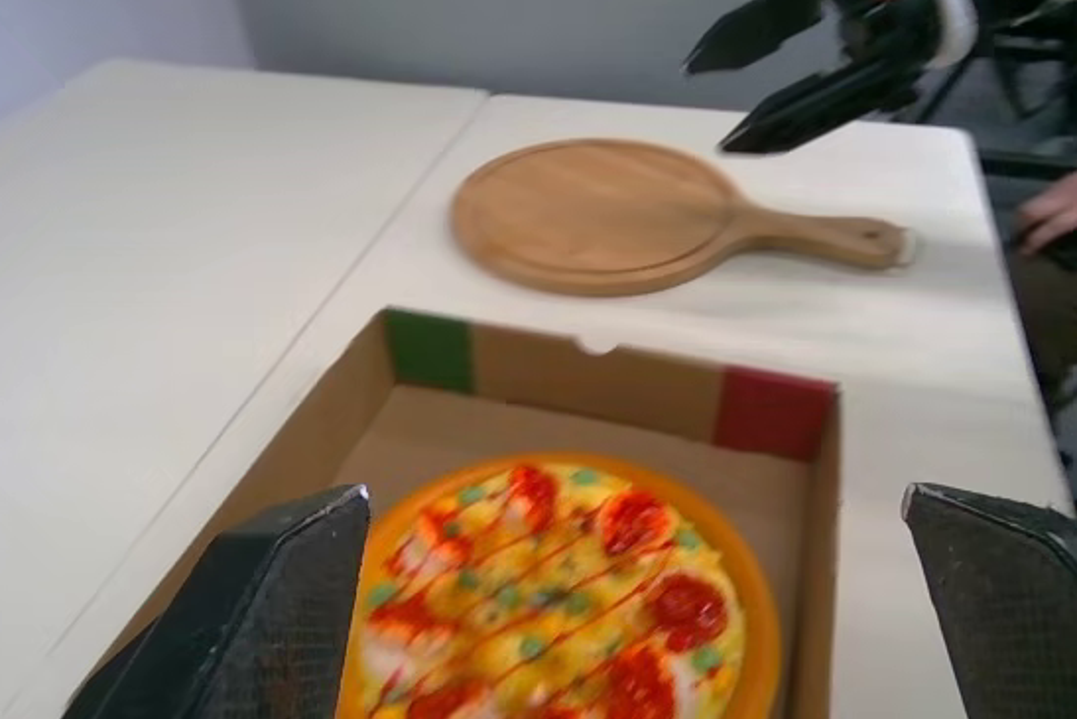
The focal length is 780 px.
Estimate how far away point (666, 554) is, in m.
0.30
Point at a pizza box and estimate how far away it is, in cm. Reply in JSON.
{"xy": [432, 394], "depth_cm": 39.2}
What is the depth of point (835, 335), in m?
0.42
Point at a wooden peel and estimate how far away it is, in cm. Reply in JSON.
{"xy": [571, 217], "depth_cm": 50.4}
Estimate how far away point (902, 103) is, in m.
0.34
